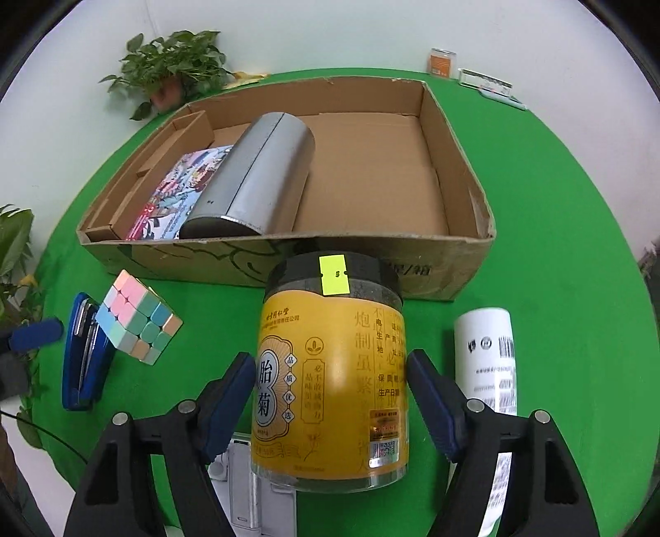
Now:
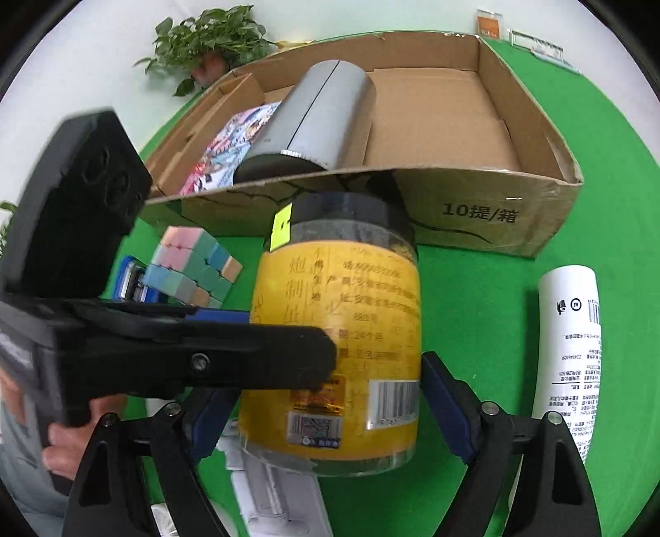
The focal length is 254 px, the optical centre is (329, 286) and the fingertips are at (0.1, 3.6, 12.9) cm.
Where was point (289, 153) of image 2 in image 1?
[228, 218]
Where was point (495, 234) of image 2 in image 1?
[412, 285]
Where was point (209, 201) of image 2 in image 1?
[157, 250]
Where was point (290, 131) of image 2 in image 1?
[230, 195]
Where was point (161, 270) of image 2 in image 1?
[110, 316]
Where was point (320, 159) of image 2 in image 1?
[254, 224]
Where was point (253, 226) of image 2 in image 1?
[197, 273]
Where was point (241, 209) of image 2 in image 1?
[185, 259]
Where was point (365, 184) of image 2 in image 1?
[292, 248]
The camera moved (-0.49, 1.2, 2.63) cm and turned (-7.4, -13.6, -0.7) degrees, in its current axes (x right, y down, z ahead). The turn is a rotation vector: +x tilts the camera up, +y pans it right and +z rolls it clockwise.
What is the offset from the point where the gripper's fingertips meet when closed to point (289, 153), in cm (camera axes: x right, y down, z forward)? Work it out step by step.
Match in image 1: (228, 218)
Lens distortion: too large to triangulate
Depth ~ 15.1 cm
Right of the camera ~ -2.7 cm
Down from the camera ~ -8.8 cm
From the fingertips = (right, down, depth) - fingertips = (-2.7, -8.8, 15.1) - (0.1, 3.6, 12.9) = (-2.8, -12.4, 2.2) cm
If I closed now, would that point be between the fingertips? no
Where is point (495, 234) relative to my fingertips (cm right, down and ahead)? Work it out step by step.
Match in image 1: (412, 285)
Lens distortion: too large to triangulate
Depth ~ 14.4 cm
Right of the camera ~ 11.3 cm
Down from the camera ~ -3.6 cm
From the fingertips = (right, down, depth) - fingertips = (11.3, -3.6, 14.4) - (0.1, 3.6, 12.9) = (11.2, -7.2, 1.5) cm
If I closed now, would that point be between the fingertips? no
